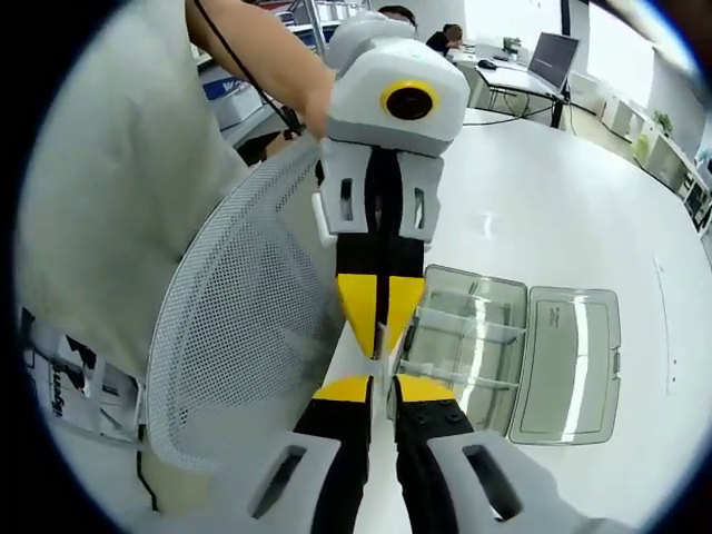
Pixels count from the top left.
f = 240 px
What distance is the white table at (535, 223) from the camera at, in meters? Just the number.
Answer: 0.309
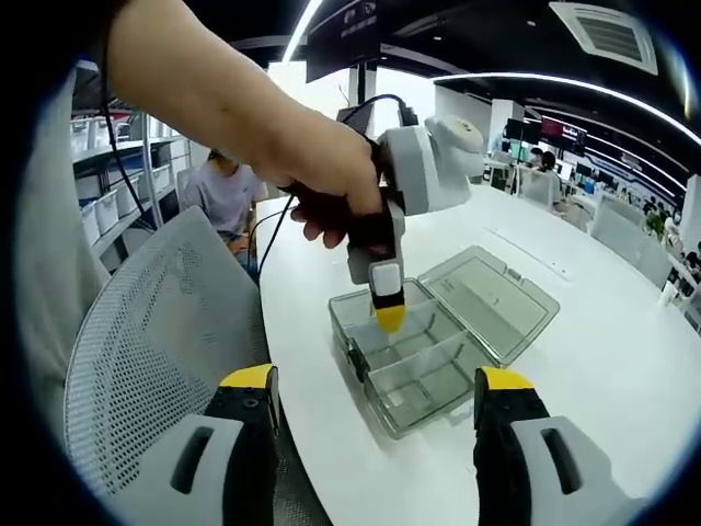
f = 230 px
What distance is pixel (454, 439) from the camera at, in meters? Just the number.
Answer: 0.160
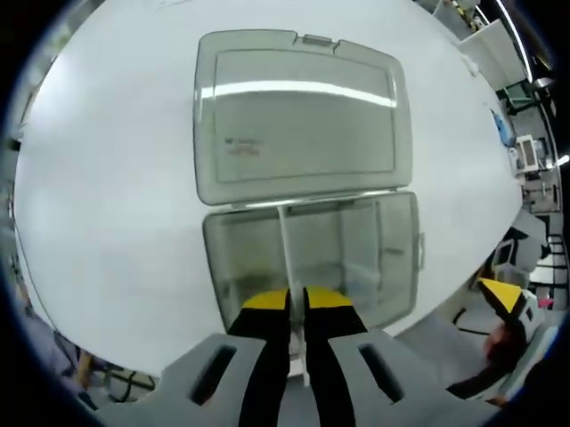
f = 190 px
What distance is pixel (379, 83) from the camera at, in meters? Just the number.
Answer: 0.121
